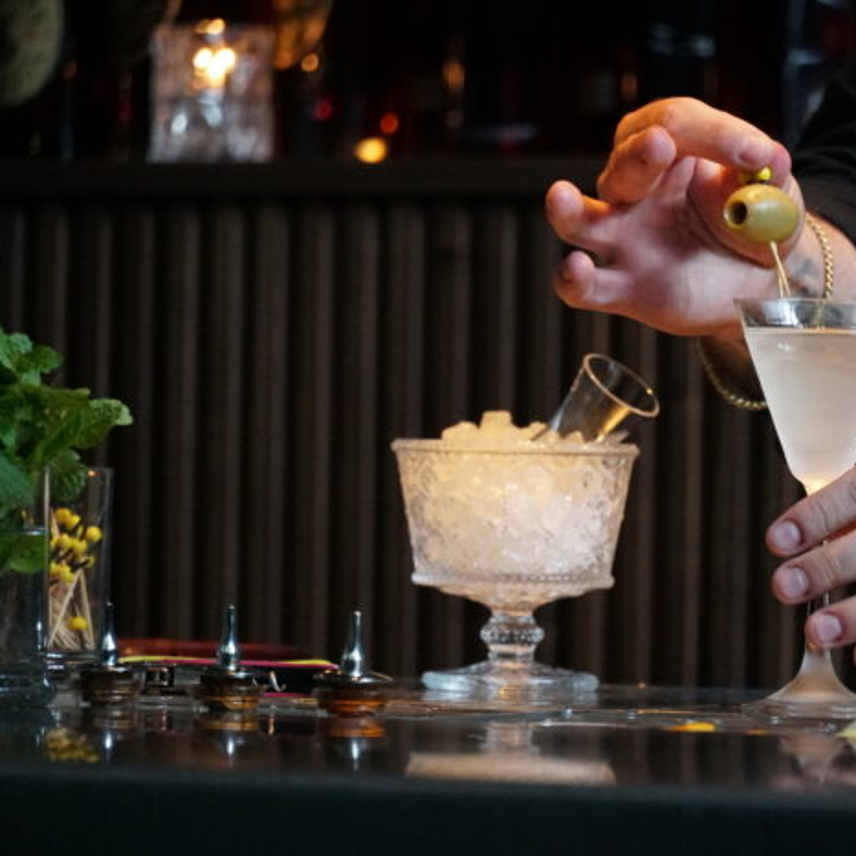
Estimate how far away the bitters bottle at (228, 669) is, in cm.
295.0
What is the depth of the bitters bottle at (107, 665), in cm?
286.5
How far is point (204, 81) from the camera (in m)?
4.28
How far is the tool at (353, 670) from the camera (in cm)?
280.5
